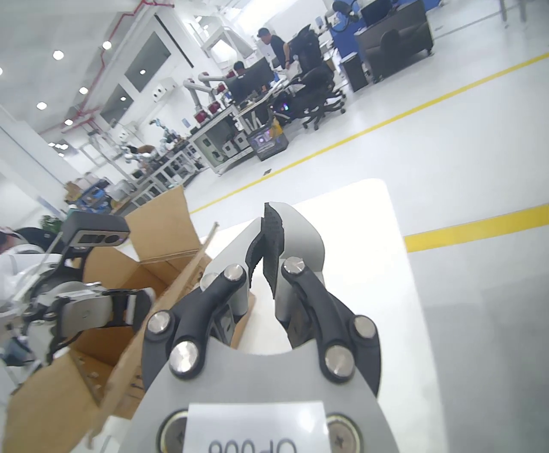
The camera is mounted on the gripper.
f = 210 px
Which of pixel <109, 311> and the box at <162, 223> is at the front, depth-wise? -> Pixel <109, 311>.
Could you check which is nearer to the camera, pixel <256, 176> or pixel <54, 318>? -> Pixel <54, 318>.
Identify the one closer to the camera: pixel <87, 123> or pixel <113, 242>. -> Pixel <113, 242>.
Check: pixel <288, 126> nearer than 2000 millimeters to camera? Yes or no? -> No.
